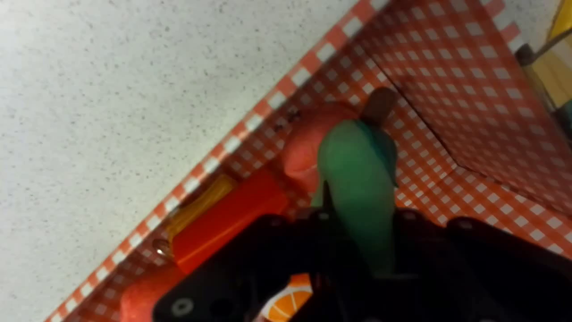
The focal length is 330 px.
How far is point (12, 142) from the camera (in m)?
0.201
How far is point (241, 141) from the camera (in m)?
0.117
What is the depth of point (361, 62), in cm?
19.7
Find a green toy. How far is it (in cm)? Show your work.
Position in the image: (352, 161)
Opposite edges: (315, 195), (394, 198)
Apparent size = sqrt((394 - 315)^2 + (198 - 195)^2) = 79 px
True size: about 3.7 cm
Depth = focal length * true size / apparent size = 330 * 3.7 / 79 = 15.5 cm
